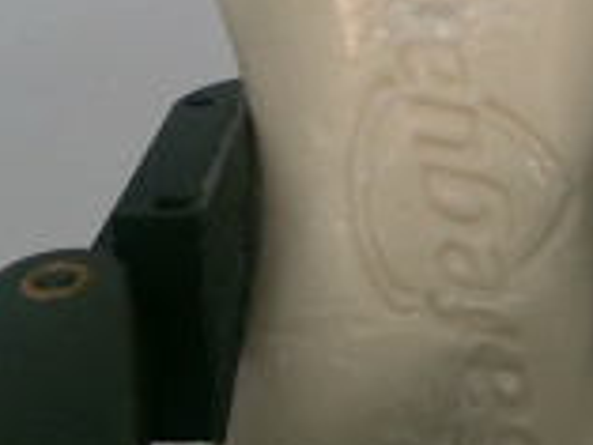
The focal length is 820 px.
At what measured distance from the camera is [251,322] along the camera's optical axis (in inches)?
3.49

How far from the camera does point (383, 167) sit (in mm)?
80

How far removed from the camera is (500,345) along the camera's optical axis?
78mm

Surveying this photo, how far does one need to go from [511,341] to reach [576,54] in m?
0.029

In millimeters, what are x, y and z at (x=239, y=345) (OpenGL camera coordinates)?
(-6, -13, -89)

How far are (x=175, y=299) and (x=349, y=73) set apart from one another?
0.027 metres

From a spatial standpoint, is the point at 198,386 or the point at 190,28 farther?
the point at 190,28

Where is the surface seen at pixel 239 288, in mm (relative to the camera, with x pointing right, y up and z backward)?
(-6, -7, -87)

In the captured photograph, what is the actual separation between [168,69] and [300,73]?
0.314ft

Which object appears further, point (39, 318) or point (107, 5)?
point (107, 5)

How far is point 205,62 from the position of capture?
172mm

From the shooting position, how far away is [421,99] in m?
0.079

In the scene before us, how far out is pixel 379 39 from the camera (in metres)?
0.079

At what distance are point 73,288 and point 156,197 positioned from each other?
0.036 feet

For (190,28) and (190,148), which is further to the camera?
(190,28)

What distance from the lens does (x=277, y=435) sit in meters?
0.083

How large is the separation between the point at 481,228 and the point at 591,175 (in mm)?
15

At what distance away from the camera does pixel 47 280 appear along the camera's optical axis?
77mm

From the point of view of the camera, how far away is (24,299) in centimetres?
7.3

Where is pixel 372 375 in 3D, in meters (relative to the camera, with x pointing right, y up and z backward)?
(0.007, -0.015, -0.080)
